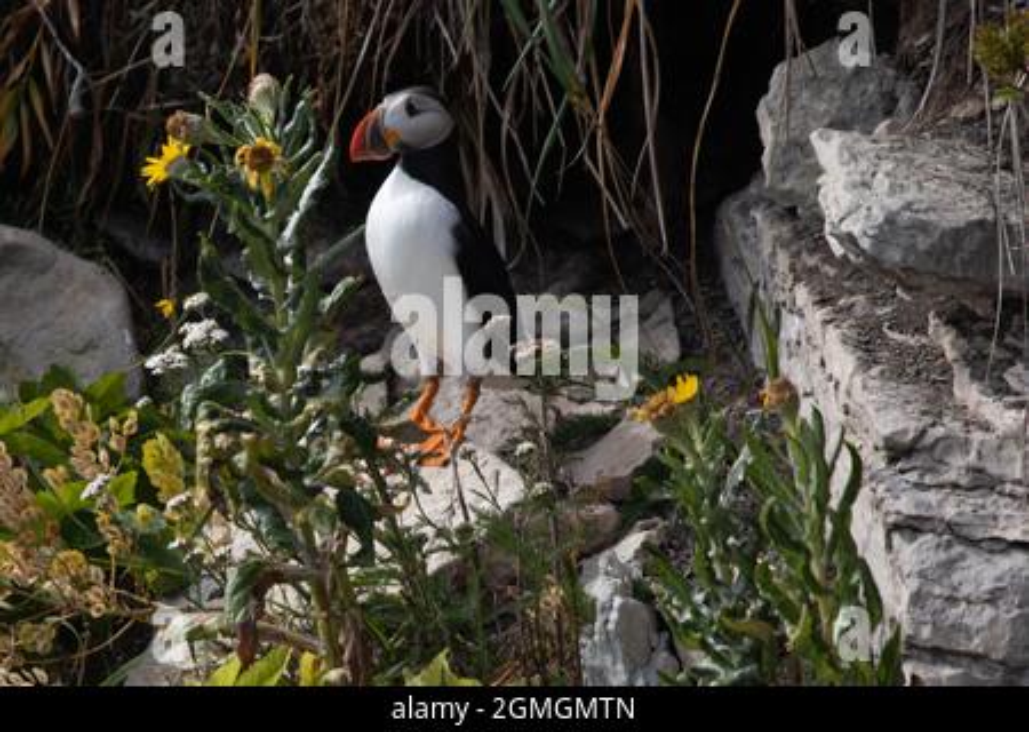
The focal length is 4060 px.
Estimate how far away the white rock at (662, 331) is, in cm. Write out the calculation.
Opposite edges: (660, 290), (660, 365)
Real size ≈ 13.4 cm
Size in pixels = 365 − 290 = 75 px
Depth = focal length × real size ÷ size in pixels = 4060 × 13.4 ÷ 75 = 725.4 cm
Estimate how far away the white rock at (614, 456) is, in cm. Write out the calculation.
Opposite edges: (576, 485), (653, 426)
Real size ≈ 15.5 cm
Size in pixels = √((653 − 576)² + (485 − 426)²) = 97 px
Depth = focal length × real size ÷ size in pixels = 4060 × 15.5 ÷ 97 = 648.8 cm
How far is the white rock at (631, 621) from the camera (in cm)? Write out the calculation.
Opposite edges: (634, 527), (655, 686)
Real size ≈ 19.5 cm
Size in pixels = √((655 − 634)² + (686 − 527)²) = 160 px
Depth = focal length × real size ÷ size in pixels = 4060 × 19.5 ÷ 160 = 494.8 cm
